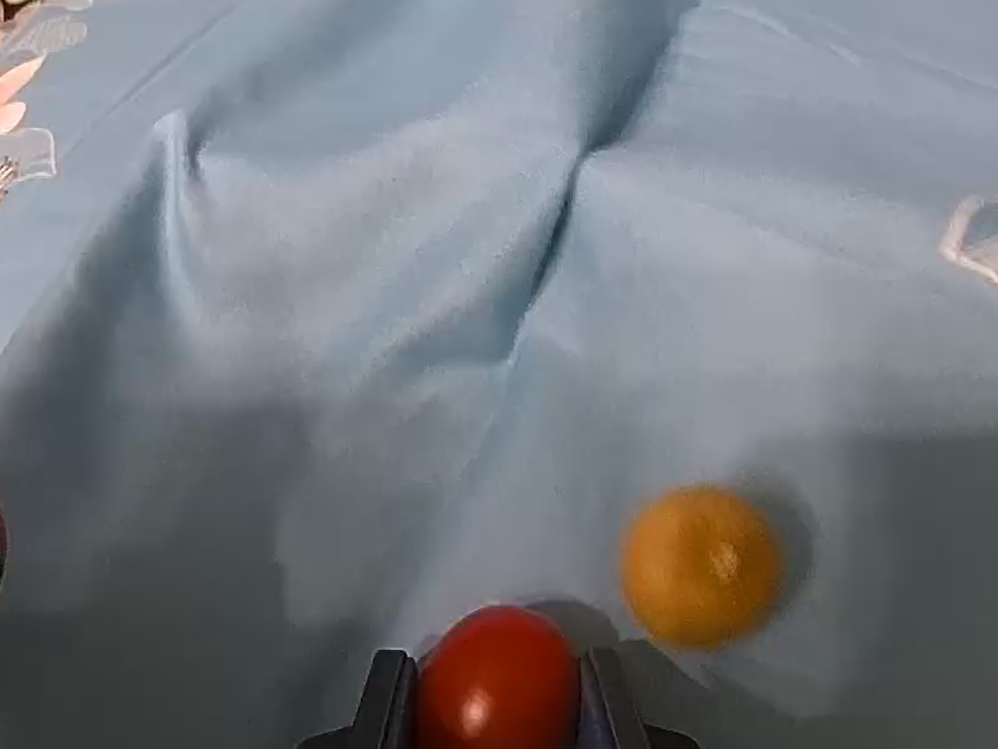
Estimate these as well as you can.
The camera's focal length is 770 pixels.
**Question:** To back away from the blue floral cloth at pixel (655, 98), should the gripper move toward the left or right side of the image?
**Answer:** left

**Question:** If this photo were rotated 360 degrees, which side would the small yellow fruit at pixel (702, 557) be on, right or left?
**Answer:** right

